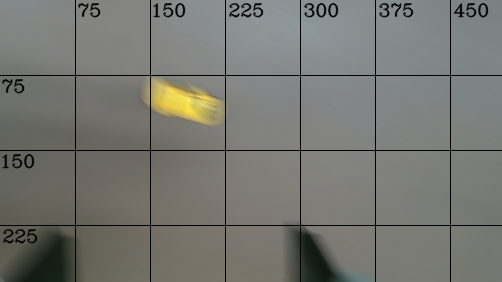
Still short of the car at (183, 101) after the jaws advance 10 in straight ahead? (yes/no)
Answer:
yes
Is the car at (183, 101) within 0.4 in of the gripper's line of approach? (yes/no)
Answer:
no
